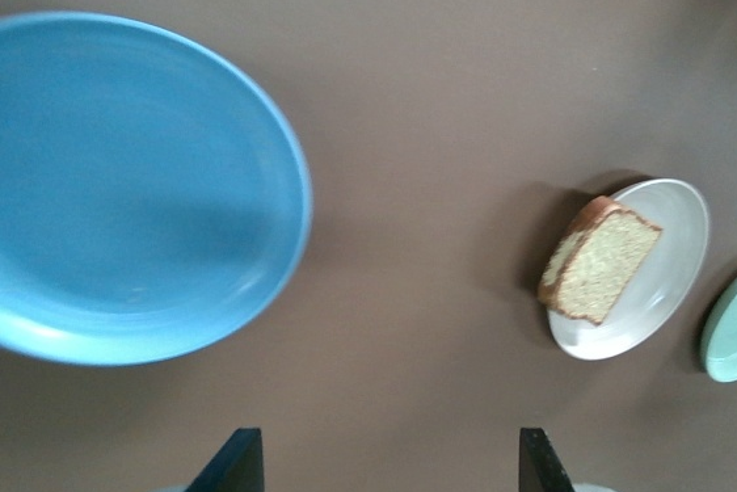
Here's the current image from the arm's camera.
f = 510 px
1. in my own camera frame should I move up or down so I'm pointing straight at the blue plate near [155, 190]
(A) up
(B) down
A
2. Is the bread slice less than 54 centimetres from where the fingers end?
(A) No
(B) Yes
B
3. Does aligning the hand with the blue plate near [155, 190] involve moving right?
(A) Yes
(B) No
B
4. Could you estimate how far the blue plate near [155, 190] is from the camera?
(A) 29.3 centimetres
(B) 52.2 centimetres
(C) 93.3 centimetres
A
